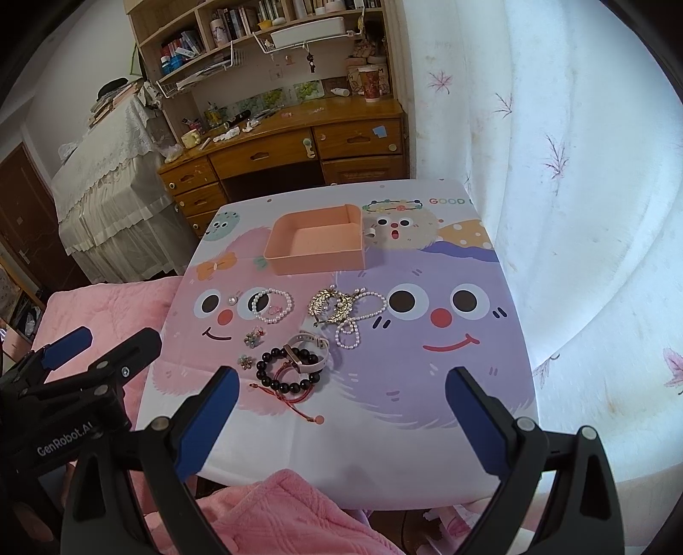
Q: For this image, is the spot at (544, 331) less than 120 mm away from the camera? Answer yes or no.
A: no
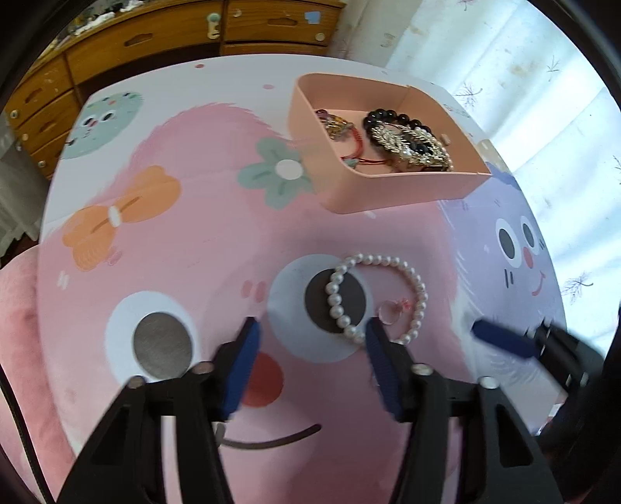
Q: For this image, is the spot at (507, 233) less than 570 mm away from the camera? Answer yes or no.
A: yes
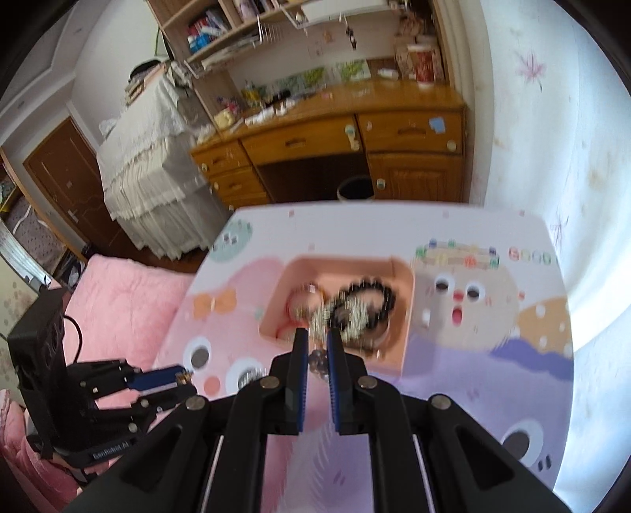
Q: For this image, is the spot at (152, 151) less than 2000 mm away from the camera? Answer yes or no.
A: yes
